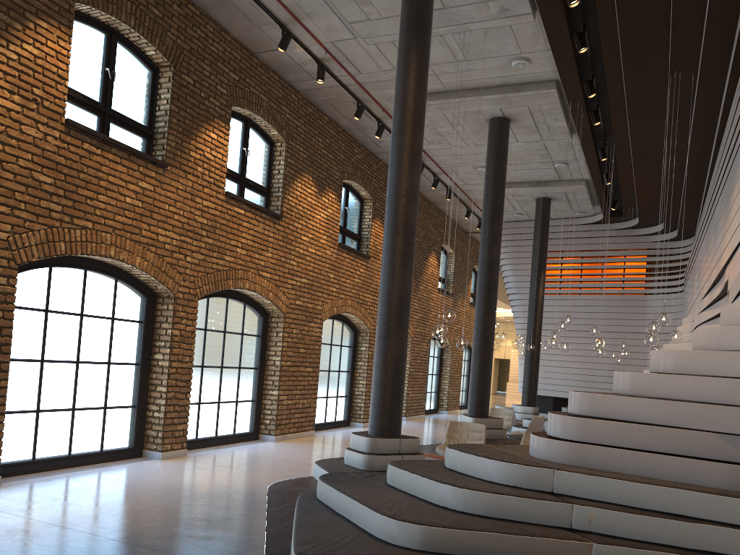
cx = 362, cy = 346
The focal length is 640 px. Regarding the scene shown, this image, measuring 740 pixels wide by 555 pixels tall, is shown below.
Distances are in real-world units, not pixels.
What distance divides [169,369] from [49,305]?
182 centimetres

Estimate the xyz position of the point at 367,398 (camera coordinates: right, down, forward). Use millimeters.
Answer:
(113, 1205, 14731)

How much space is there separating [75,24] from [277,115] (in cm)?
382

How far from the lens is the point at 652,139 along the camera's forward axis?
11.1 m

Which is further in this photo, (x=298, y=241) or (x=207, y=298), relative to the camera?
(x=298, y=241)

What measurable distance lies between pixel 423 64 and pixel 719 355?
4.71 meters

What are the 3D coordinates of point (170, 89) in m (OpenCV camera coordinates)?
(-2.50, -3.33, 8.28)

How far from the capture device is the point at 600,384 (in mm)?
18061

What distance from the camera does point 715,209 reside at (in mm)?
8427

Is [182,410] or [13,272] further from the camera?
[182,410]

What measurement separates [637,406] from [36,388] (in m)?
6.20

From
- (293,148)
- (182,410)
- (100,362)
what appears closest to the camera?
(100,362)

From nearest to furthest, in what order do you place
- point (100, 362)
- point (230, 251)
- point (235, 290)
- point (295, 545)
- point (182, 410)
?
point (295, 545)
point (100, 362)
point (182, 410)
point (230, 251)
point (235, 290)

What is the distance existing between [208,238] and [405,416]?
9.40 m

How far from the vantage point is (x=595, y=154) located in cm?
1256

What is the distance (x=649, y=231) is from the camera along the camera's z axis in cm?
1732

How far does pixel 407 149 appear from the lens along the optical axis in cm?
715

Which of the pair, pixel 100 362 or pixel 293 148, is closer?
pixel 100 362

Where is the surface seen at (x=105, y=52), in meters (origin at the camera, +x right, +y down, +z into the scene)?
(-3.07, -3.51, 7.61)

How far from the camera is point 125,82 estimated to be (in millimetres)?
7932

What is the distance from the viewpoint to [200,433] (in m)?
9.85

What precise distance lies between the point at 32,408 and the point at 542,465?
5.63 metres

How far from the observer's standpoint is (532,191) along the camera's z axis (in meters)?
15.0
